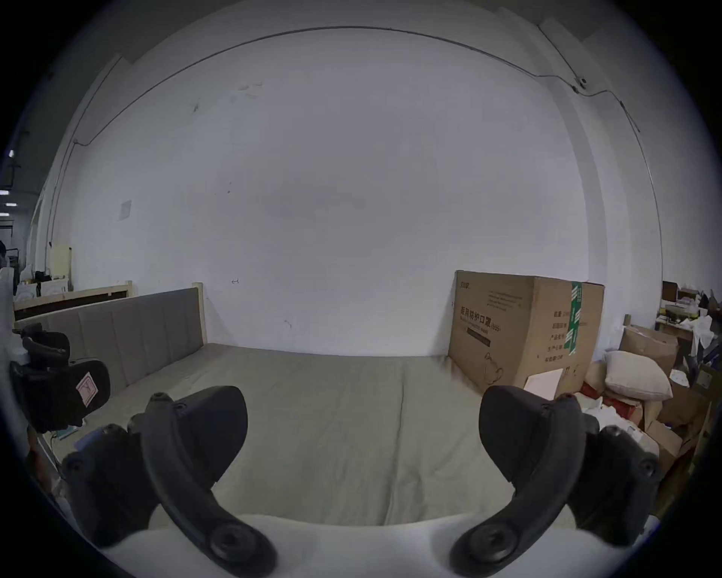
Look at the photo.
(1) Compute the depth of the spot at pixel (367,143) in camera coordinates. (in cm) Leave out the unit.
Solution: 102.9
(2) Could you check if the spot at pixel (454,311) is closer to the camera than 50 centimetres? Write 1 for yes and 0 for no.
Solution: 0
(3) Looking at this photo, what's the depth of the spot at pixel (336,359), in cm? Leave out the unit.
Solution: 108.7
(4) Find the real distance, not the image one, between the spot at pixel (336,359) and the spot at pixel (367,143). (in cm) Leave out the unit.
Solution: 120.7
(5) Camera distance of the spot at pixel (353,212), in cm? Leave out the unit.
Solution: 107.8
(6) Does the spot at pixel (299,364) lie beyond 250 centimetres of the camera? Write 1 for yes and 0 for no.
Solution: 0
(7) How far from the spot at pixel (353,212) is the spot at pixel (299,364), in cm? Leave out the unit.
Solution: 82.1
